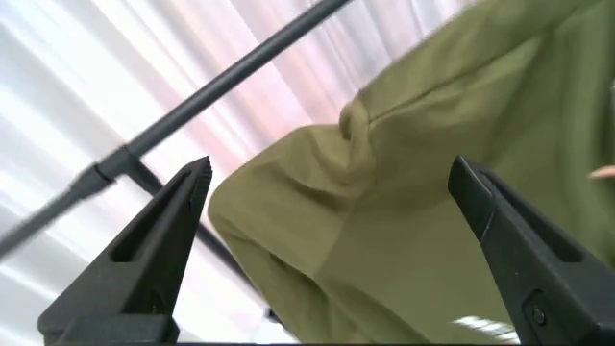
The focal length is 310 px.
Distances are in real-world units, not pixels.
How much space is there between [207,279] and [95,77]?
785 millimetres

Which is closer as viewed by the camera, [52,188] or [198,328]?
[52,188]

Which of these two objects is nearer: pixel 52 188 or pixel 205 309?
pixel 52 188

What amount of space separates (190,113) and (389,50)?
986 mm

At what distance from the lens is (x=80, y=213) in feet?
3.12

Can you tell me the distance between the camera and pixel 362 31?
44.13 inches

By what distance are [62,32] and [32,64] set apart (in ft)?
0.39

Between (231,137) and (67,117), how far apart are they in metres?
0.47

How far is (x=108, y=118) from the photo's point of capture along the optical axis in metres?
0.91

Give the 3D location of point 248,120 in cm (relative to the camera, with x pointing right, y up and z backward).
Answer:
(-19.9, 18.7, -107.7)

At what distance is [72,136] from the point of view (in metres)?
0.89

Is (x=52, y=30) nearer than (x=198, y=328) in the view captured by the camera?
Yes

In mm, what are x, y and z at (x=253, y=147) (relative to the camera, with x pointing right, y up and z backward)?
(-187, 96, -1106)

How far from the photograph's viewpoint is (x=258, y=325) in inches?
53.83

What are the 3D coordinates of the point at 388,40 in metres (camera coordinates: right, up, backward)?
(0.311, 0.505, -1.171)

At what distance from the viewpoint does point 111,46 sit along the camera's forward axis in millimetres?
860

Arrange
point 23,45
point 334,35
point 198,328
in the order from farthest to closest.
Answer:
point 198,328 > point 334,35 > point 23,45

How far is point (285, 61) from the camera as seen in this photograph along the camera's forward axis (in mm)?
1047

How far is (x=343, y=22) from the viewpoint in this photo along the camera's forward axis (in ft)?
3.55

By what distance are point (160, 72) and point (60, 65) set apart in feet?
0.82

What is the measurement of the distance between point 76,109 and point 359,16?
0.95 meters

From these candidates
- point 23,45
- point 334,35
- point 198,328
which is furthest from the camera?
point 198,328

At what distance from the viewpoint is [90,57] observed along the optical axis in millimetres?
851
